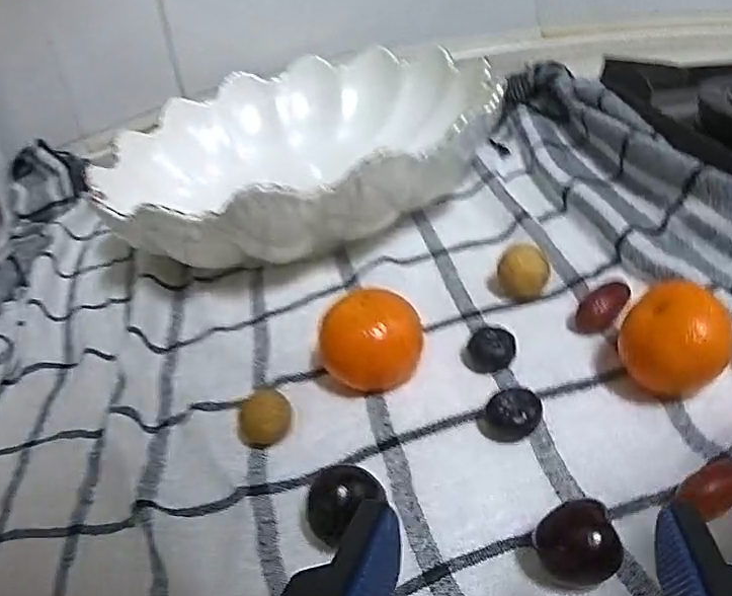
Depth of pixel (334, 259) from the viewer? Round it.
36 cm
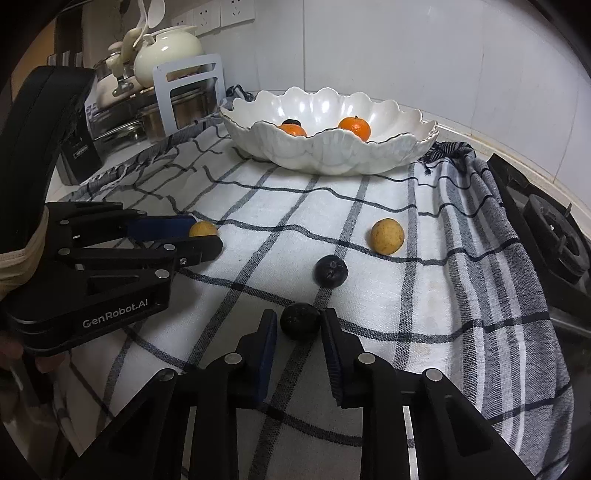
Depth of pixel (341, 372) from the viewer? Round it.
7 cm
